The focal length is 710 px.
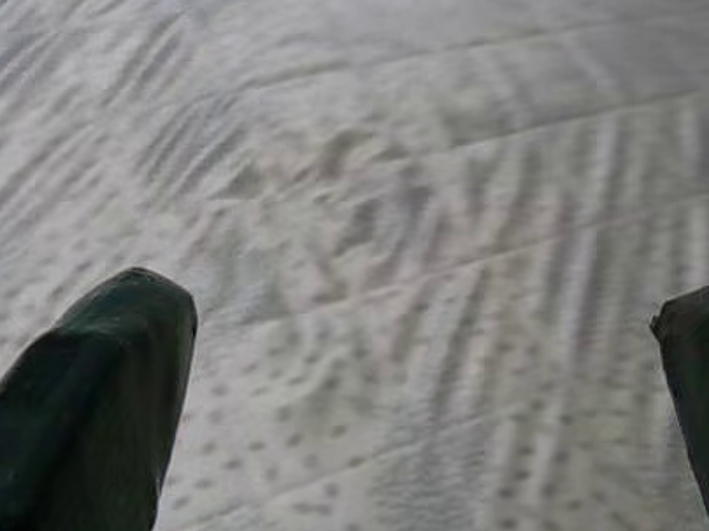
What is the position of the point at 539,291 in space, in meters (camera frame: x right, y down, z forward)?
(0.125, 0.018, 0.476)

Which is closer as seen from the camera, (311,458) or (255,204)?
(311,458)

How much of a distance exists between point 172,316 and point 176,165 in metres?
0.422

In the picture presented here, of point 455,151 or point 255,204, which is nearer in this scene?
point 255,204

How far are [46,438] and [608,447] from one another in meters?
0.411

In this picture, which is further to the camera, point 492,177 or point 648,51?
point 648,51

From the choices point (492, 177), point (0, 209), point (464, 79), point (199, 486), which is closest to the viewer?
point (199, 486)

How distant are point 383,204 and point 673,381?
0.406 m

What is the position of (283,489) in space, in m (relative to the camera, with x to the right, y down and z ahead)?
(-0.038, 0.121, 0.380)

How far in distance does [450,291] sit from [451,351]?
44 mm

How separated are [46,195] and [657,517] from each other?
0.424 m

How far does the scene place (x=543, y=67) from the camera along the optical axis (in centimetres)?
61.1

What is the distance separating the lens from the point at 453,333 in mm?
449

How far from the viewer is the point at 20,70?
52.5 cm

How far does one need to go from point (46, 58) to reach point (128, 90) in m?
0.068

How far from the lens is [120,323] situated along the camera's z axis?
7.9cm

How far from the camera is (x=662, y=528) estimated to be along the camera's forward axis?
0.397 metres

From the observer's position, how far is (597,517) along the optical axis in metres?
0.394

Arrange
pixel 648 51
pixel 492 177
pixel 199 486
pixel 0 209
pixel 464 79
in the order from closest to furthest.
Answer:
pixel 199 486, pixel 0 209, pixel 492 177, pixel 464 79, pixel 648 51

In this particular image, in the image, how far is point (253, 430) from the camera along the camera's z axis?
0.397 metres

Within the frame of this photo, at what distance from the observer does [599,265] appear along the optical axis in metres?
0.496

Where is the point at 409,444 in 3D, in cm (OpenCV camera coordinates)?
(3.2, 10.2, 40.4)

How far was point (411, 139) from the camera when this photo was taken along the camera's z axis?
0.539 m
